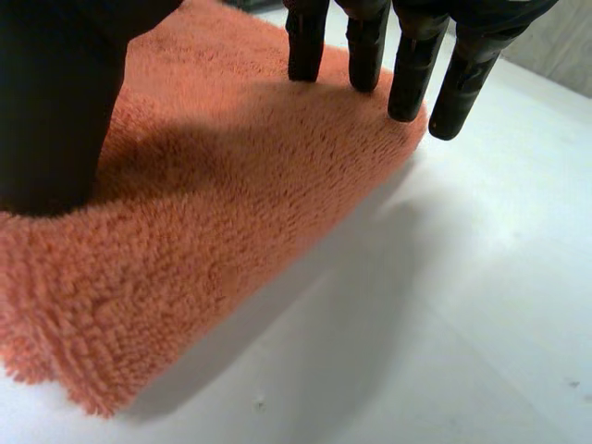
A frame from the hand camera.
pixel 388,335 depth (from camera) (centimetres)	13.9
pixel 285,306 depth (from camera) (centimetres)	14.4
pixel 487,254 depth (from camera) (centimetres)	17.9
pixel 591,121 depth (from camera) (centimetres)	41.0
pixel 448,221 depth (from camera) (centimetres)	19.2
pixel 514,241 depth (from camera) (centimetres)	19.2
